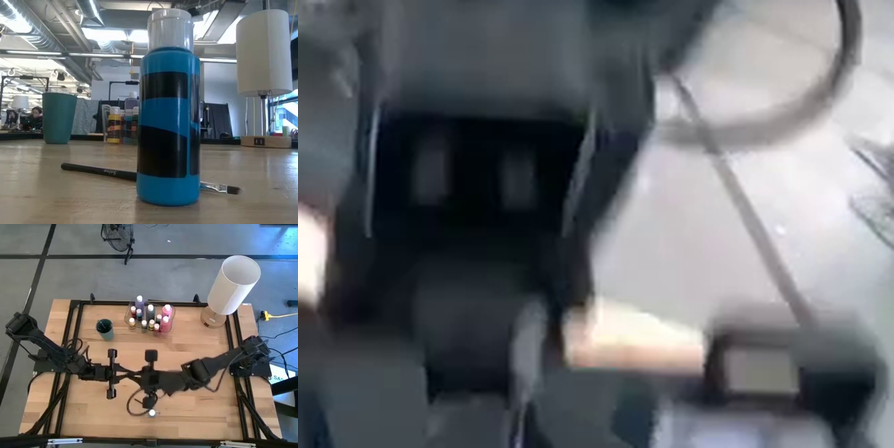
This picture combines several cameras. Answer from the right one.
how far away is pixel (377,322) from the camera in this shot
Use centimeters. 18.7 cm
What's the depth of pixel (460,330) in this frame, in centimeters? 18.2 cm
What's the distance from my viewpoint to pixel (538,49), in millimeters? 185 mm
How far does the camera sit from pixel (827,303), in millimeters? 2952 mm
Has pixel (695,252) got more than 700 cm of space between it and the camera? no
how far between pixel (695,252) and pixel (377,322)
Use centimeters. 263.3 cm
